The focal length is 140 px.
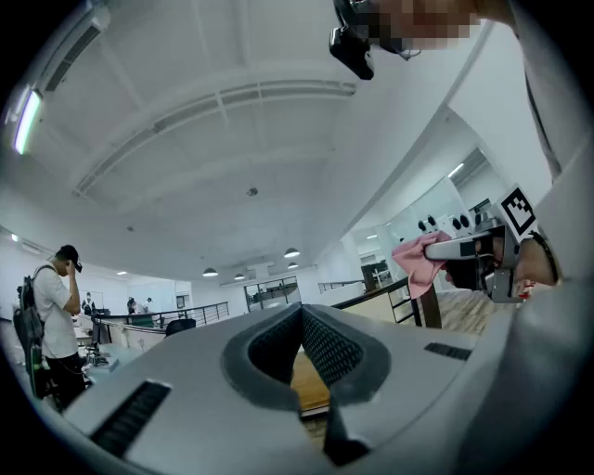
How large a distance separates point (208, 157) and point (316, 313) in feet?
10.075

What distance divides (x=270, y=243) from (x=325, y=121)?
4.514 metres

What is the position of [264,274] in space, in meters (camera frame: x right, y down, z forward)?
(-1.676, 1.735, 6.266)

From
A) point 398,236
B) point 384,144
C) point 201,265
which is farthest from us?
point 201,265

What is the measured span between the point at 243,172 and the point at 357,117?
94.42 inches

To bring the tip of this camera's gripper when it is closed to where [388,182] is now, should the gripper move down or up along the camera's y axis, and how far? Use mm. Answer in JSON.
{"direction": "up", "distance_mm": 847}

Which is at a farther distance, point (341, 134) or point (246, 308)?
point (246, 308)

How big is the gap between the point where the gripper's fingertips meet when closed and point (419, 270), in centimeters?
18.2

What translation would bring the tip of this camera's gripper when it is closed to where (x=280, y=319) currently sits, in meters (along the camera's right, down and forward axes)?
(-0.020, -0.001, -0.030)

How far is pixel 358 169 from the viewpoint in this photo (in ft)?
7.268

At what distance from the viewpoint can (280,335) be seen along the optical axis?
7.7 cm

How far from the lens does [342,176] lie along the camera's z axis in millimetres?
2781

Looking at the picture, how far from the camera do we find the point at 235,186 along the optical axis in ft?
9.789

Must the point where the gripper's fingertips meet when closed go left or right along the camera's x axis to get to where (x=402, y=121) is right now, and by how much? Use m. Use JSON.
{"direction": "right", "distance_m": 1.172}

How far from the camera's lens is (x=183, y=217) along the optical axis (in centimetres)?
316.8

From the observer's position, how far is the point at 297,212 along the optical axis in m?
4.474

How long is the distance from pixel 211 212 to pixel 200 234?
1124mm

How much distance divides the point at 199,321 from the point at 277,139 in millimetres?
6753

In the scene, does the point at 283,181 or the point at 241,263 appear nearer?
the point at 283,181

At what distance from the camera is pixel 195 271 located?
480.3 cm

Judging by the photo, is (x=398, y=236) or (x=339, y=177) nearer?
(x=339, y=177)

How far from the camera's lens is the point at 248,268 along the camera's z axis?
6257 mm

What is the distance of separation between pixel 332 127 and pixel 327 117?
0.260 meters

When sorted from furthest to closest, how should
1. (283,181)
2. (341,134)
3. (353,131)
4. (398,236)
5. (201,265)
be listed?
(201,265) → (398,236) → (283,181) → (341,134) → (353,131)

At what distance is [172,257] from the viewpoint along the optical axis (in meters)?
3.669

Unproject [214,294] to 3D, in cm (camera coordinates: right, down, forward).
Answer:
(-397.7, 270.0, 568.6)

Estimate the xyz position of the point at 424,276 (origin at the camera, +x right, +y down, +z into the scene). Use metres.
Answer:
(0.186, 0.060, 0.166)
